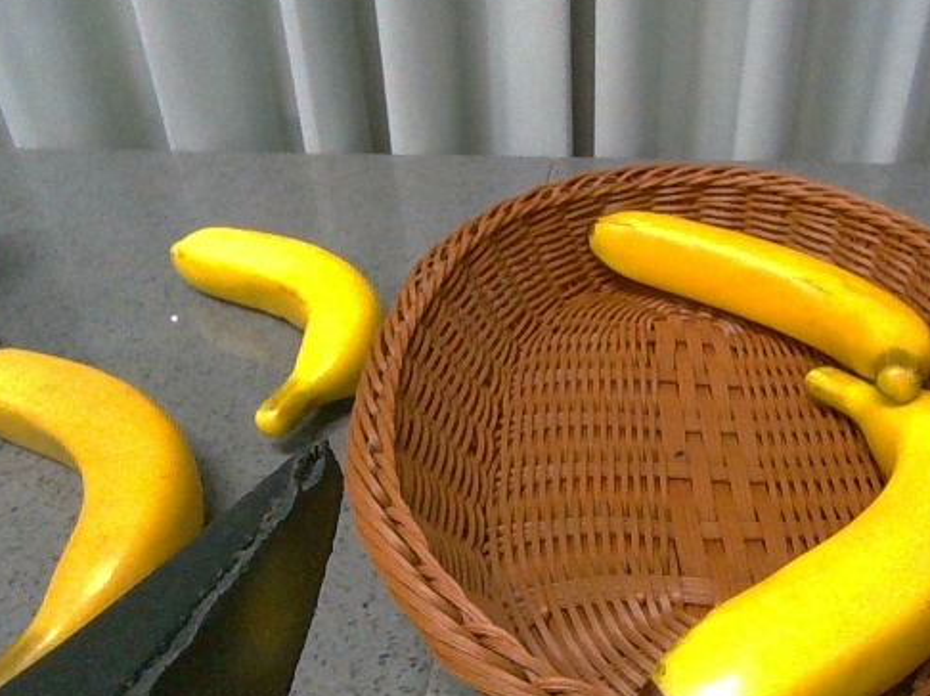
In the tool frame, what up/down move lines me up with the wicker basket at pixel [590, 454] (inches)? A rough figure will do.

6 inches down

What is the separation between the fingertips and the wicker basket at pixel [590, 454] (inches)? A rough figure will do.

approximately 9 inches

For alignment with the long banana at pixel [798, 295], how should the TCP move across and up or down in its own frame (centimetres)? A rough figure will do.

10 centimetres right, 11 centimetres down

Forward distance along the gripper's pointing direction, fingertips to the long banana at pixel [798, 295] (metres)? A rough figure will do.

approximately 0.23 metres

